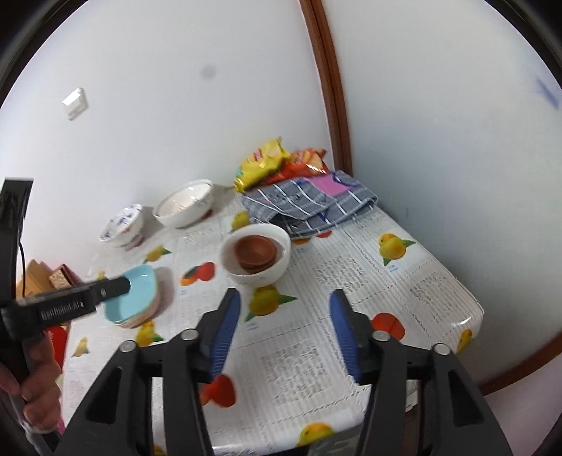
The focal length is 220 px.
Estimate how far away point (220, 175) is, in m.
0.674
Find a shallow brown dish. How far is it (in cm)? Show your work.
Location: (254, 252)
Opposite edges: (237, 260), (274, 245)
Size in the image = √((274 − 237)² + (260 − 245)²) = 40 px
Real size ≈ 6.8 cm
Depth = focal length × real size / size in the image = 220 × 6.8 / 40 = 37.4 cm
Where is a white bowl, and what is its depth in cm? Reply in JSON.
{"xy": [186, 198], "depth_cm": 63.7}
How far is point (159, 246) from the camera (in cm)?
52.1
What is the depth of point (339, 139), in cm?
68.0
